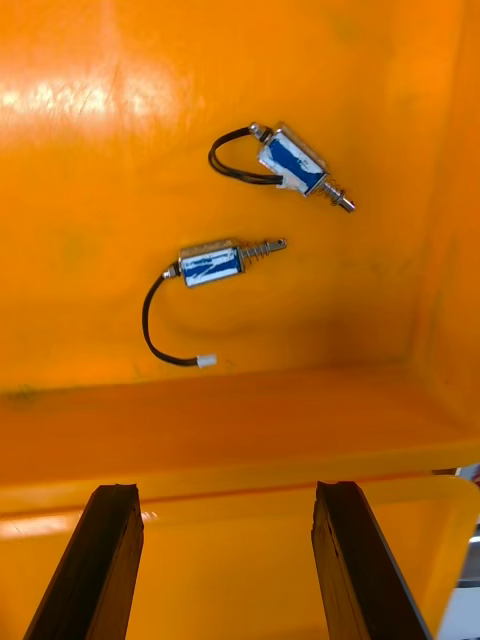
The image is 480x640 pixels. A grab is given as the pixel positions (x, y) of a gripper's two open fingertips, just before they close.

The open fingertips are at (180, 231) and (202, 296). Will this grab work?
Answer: Yes

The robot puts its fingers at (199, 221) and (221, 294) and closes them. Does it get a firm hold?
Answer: Yes

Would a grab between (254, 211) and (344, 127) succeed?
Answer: Yes

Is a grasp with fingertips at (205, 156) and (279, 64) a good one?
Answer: No

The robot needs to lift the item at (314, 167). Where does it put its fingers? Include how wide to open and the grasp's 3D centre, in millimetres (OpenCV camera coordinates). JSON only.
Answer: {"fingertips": [[270, 208], [331, 132]], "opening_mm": 43, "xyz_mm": [33, -65, 183]}

